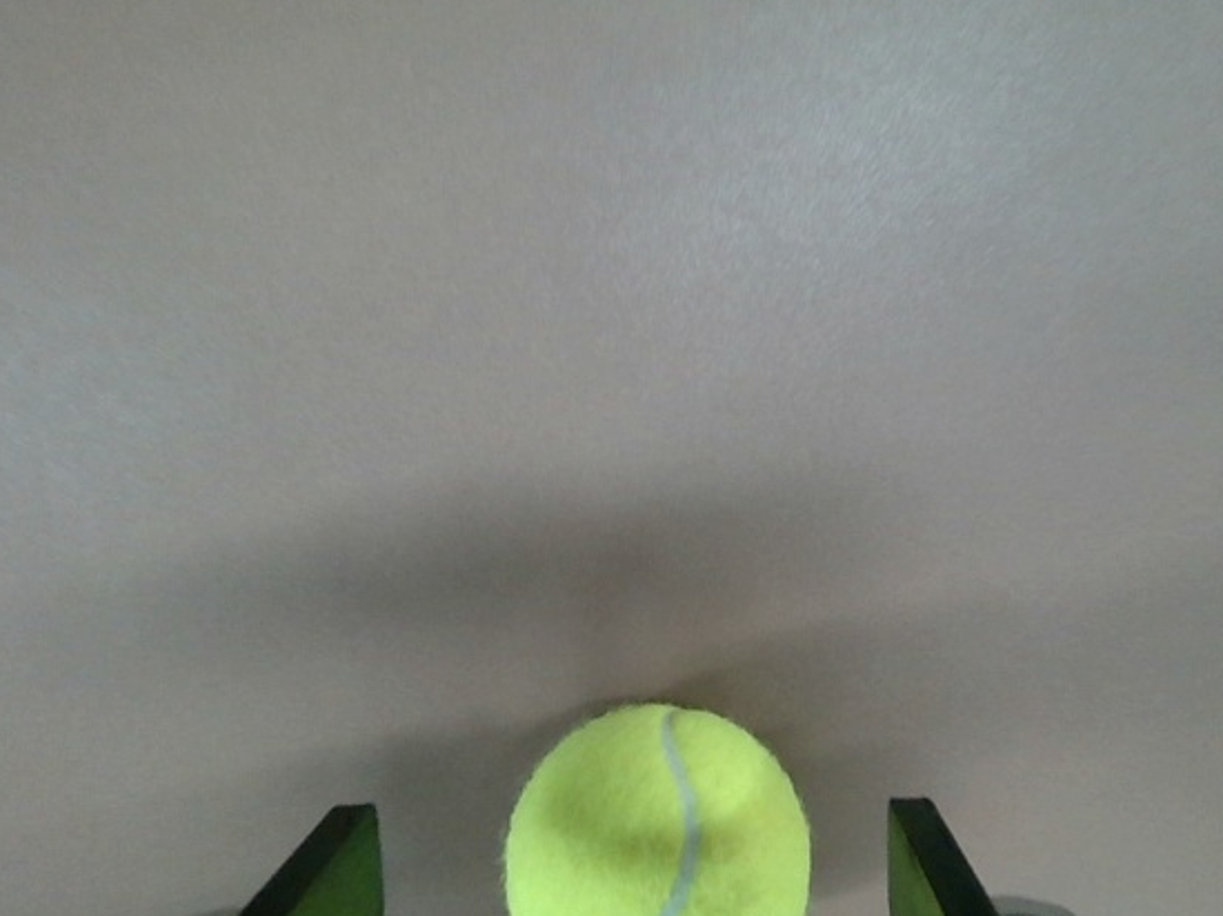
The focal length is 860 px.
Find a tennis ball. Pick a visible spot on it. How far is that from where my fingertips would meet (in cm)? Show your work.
Where the fingertips would meet: at (635, 817), depth ≈ 16.4 cm
Tennis ball: at (659, 834), depth ≈ 16.2 cm
Forward = object depth - fingertip depth = 16.2 - 16.4 = -0.2 cm
Right of the fingertips ≈ 0.5 cm
Down from the fingertips ≈ 0.3 cm
Total distance = √(forward² + right² + down²) = √((-0.2)² + 0.5² + 0.3²) = 0.6 cm
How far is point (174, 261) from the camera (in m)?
0.197
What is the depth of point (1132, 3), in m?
0.186
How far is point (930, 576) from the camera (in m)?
0.208
